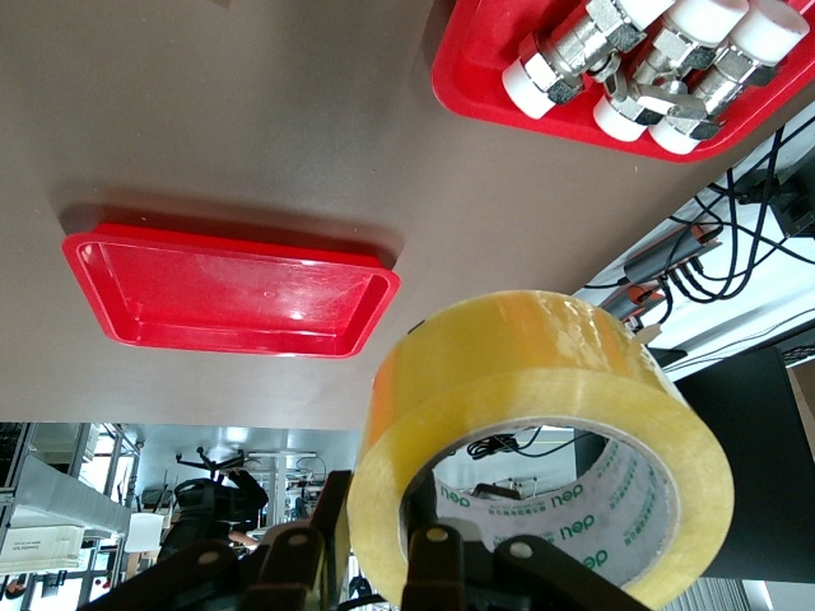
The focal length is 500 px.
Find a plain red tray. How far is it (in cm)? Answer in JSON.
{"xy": [162, 289], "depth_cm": 58.4}
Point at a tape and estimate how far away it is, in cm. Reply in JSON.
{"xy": [502, 362], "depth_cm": 12.7}
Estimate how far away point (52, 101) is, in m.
0.357
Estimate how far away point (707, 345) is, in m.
0.893
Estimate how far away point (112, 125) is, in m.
0.380
